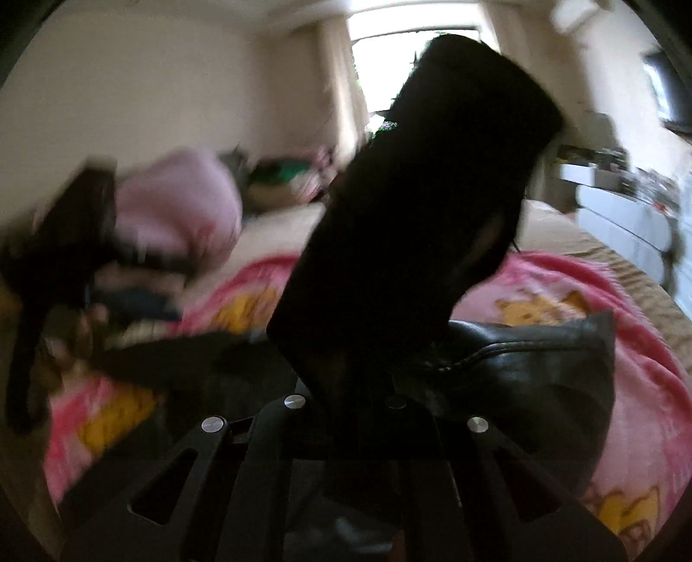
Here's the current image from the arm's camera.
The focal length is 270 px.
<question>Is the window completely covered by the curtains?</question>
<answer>No, it isn't.</answer>
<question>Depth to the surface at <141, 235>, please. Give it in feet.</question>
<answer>Maybe 2.0 ft.</answer>
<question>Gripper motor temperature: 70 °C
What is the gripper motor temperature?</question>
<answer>70 °C</answer>
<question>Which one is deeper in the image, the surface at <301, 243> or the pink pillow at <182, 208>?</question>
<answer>The surface at <301, 243>, I'd say.</answer>
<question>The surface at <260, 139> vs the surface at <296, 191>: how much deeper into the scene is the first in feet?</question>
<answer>About 1.8 ft.</answer>
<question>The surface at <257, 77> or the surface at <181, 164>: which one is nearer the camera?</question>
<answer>The surface at <181, 164>.</answer>
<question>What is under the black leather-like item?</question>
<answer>A pink blanket with yellow cartoon figures is under it.</answer>
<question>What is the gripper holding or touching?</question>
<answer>It appears to be touching a shiny black leather-like item, possibly a bag or jacket.</answer>
